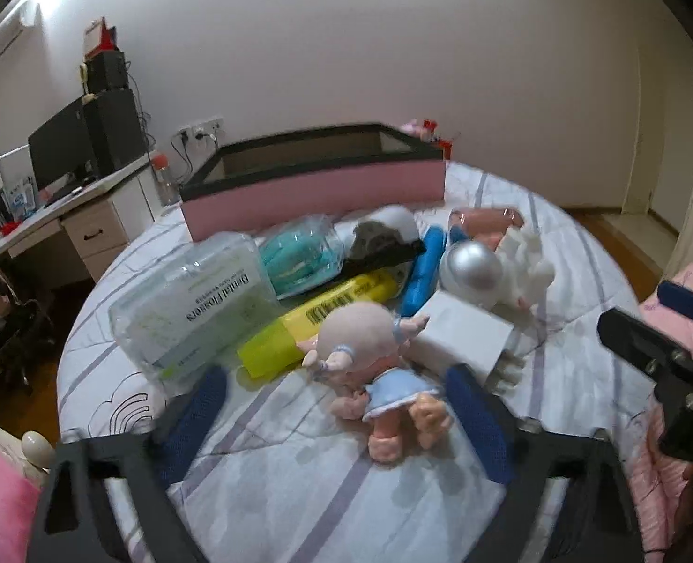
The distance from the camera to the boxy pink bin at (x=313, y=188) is 27.0 cm.
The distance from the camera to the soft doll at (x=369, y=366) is 12.1 cm.
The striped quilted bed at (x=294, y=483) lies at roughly 9.6 cm from the camera.
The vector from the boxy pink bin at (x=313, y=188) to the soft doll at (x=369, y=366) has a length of 20.1 cm.
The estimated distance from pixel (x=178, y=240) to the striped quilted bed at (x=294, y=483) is 27.7 cm.
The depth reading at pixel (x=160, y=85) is 92.1 cm.
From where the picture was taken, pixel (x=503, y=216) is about 17.6 cm away.
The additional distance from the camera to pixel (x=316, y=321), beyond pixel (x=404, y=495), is 6.2 cm.
